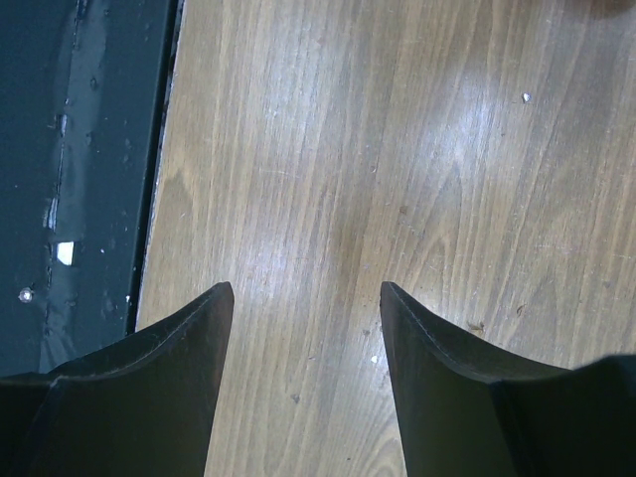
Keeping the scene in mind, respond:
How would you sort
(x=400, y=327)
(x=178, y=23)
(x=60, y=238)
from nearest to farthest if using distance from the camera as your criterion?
1. (x=400, y=327)
2. (x=178, y=23)
3. (x=60, y=238)

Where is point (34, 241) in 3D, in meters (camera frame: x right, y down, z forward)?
(-0.202, 0.001, 0.273)

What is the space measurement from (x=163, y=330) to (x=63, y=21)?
0.264 meters

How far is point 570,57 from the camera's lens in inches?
8.37

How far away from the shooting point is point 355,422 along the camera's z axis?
0.252 m

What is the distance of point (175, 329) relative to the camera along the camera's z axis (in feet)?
0.324

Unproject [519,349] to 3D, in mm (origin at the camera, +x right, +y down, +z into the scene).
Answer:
(119, 65, 232)

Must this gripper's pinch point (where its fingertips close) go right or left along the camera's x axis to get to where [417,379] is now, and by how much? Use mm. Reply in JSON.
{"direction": "right", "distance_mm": 29}

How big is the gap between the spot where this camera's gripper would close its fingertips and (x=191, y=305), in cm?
4.5

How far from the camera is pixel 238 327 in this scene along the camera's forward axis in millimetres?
258

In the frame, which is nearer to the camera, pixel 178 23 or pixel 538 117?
pixel 538 117

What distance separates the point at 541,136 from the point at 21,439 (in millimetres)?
250

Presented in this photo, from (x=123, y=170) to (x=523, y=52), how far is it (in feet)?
0.841

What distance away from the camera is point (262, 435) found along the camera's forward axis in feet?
0.862

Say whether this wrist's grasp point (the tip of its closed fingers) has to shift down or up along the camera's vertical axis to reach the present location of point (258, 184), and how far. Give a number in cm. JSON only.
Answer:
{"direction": "up", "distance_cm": 5.5}

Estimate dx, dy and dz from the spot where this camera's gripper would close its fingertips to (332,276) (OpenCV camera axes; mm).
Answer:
(13, 3, 96)

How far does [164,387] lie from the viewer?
85 millimetres

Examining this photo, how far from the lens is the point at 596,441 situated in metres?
0.037

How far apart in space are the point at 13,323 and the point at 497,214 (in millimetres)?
340

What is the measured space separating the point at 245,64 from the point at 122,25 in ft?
0.290

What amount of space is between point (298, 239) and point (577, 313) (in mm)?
171

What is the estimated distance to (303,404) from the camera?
25.6 cm

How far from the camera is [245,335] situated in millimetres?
257

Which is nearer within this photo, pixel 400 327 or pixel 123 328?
pixel 400 327

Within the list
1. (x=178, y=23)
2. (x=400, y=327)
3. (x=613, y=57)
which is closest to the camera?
(x=400, y=327)

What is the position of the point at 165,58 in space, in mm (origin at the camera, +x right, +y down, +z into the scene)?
(-100, -118, 249)

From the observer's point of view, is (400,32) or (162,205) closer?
(400,32)
